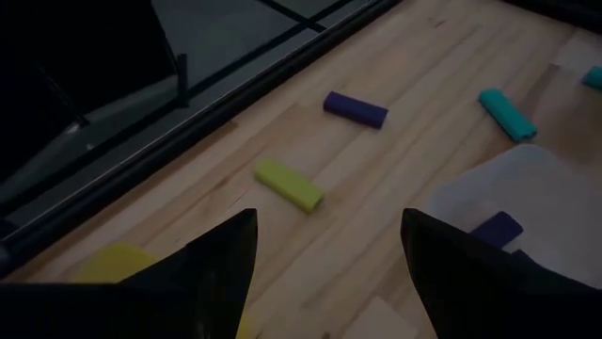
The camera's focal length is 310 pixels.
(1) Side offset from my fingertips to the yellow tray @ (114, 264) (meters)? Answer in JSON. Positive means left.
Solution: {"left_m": 0.148}
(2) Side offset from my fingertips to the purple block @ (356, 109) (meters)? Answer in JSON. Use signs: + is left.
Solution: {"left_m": -0.053}
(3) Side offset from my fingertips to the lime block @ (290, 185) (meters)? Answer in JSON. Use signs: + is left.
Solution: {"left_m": 0.024}
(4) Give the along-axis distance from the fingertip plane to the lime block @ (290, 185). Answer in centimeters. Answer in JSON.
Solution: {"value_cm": 19.3}
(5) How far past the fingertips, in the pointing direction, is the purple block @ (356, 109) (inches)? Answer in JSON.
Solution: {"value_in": 10.7}
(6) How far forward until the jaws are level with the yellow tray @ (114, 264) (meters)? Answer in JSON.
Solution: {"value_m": 0.087}
